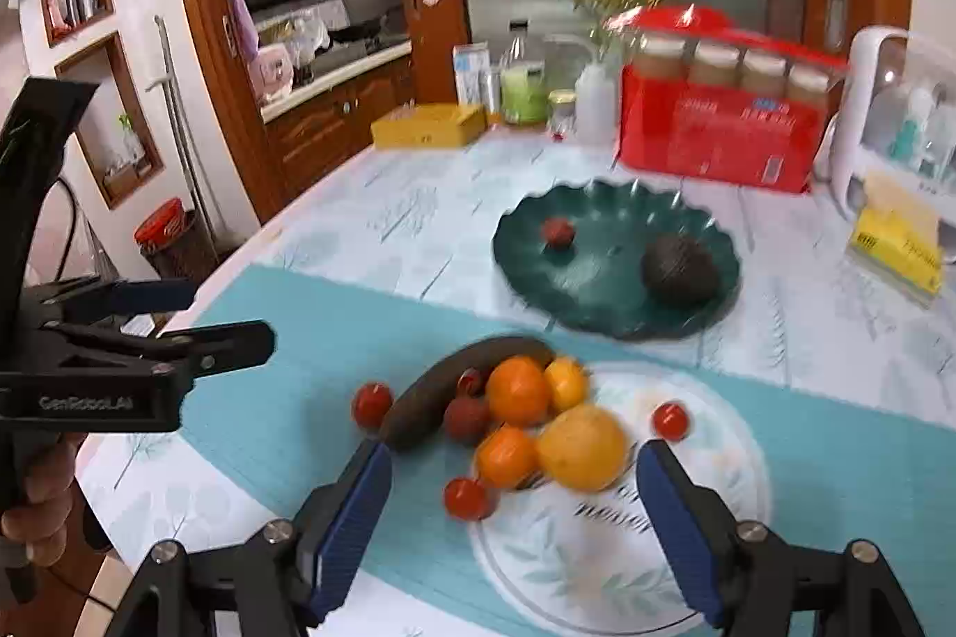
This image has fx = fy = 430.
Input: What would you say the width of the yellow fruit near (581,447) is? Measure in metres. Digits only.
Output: 0.054
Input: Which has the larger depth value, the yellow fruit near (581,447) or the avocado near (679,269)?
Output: avocado
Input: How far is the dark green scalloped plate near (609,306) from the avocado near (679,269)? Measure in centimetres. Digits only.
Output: 7.0
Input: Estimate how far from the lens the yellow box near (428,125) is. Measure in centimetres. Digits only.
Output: 62.9
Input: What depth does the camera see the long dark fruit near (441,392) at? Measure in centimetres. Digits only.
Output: 28.6
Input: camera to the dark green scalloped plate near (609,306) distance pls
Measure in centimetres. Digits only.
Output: 36.3
